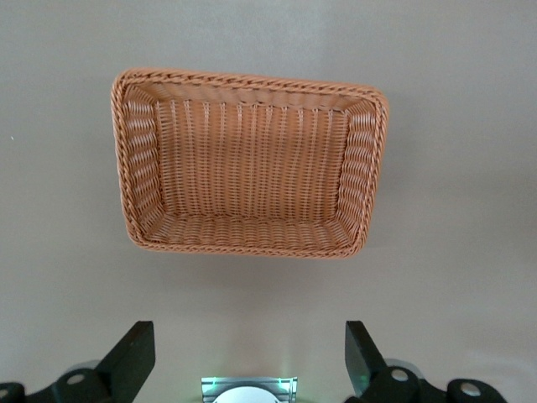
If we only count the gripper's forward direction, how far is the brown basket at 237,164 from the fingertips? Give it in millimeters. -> About 328 mm along the axis.
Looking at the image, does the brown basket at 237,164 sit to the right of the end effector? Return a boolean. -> false
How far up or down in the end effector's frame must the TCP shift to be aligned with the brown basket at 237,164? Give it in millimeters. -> Move the gripper 95 mm up.
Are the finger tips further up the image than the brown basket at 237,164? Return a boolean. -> False.
